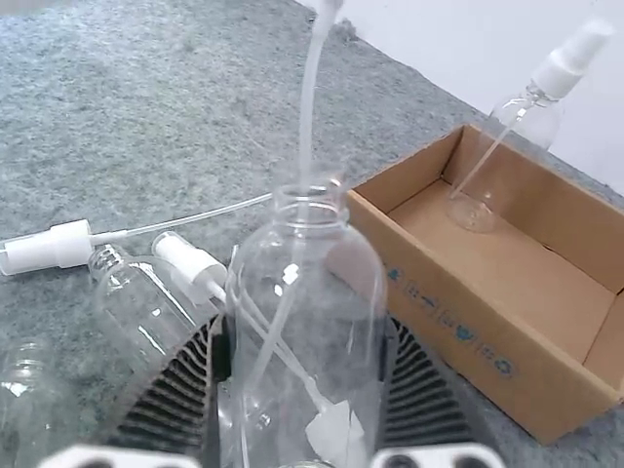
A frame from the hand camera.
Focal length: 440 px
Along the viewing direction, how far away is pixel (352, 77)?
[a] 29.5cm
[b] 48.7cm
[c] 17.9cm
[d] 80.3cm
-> [b]
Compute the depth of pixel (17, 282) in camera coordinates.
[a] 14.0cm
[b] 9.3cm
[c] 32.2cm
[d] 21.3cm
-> [d]
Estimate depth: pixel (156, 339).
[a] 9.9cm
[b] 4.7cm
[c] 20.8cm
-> [c]
